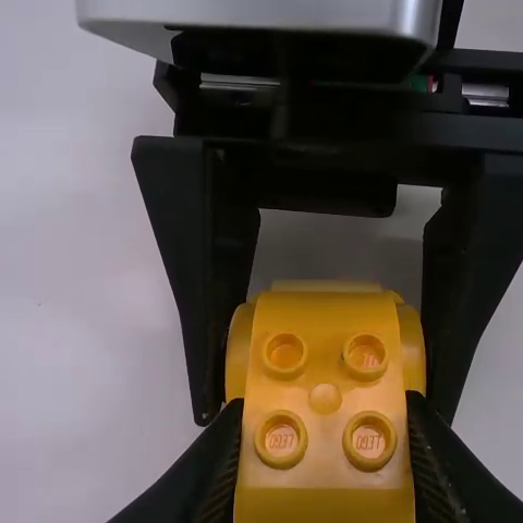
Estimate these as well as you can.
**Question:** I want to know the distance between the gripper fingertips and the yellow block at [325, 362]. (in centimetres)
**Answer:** 1.6 cm

